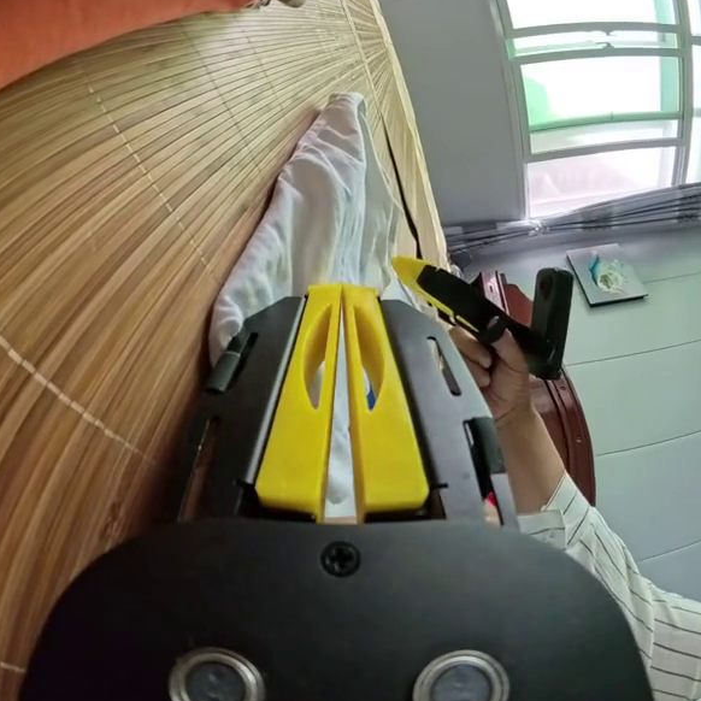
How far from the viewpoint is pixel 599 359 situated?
2555 millimetres

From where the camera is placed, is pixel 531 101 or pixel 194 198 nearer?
pixel 194 198

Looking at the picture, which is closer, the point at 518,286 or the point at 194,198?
the point at 194,198

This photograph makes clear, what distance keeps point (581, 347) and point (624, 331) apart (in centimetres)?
48.5

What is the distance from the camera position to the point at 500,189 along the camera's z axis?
3.143m

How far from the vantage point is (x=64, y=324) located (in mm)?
97

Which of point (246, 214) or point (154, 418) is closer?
point (154, 418)

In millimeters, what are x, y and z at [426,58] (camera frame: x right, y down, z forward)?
(718, -2528, 2240)

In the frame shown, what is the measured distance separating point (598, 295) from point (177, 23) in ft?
12.323

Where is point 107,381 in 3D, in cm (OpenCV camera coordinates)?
(-9.5, 1.5, 11.5)

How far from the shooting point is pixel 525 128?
8.493 ft

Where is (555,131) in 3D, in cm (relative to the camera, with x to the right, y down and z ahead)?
(213.9, -211.5, 261.9)

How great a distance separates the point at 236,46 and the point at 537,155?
12.284ft

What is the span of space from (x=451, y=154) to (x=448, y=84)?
27.65 inches

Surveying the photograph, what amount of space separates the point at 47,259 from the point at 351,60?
687 mm

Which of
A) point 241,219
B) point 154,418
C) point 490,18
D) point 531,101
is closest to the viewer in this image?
point 154,418

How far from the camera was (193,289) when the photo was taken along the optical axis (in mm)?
163

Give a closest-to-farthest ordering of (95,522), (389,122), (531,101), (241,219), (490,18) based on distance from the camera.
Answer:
(95,522) < (241,219) < (389,122) < (490,18) < (531,101)

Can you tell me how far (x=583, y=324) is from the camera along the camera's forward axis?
2793 millimetres

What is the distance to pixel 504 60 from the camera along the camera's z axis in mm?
2128

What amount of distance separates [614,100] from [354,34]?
137.47 inches

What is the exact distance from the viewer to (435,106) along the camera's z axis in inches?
101.41

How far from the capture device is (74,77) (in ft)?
0.269
